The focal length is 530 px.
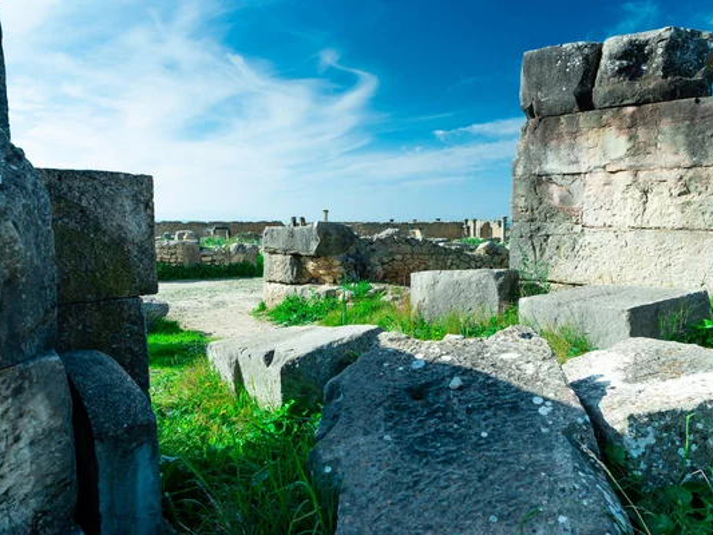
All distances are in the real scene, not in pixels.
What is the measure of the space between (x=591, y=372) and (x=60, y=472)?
215 centimetres

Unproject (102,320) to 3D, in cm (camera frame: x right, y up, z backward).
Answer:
(-110, -23, -233)

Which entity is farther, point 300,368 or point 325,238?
point 325,238

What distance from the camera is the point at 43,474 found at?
145cm

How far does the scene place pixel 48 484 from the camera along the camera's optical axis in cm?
146

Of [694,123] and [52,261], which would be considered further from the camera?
[694,123]

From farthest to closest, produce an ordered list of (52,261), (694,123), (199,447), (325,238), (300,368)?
1. (325,238)
2. (694,123)
3. (300,368)
4. (199,447)
5. (52,261)

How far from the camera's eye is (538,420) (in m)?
1.86

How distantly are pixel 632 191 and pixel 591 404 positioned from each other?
3425mm

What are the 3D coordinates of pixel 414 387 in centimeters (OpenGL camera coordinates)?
(24, -50, -222)

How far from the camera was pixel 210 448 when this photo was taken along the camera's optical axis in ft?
8.07

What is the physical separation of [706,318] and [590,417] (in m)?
2.45

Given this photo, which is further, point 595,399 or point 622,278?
point 622,278

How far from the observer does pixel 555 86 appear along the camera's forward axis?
16.9 feet

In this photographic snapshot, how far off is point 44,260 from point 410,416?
1317 mm

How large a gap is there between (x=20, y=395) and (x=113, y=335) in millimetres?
1005

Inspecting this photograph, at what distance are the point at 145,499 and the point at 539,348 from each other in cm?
170

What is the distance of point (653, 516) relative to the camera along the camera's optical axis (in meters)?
1.63

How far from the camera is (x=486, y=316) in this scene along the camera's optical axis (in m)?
4.73

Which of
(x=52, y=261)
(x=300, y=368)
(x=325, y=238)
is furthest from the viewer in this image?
(x=325, y=238)

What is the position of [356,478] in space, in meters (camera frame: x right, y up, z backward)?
(0.00, -0.68, -1.72)

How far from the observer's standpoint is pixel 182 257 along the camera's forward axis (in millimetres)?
15333

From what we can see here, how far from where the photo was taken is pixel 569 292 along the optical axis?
14.1ft
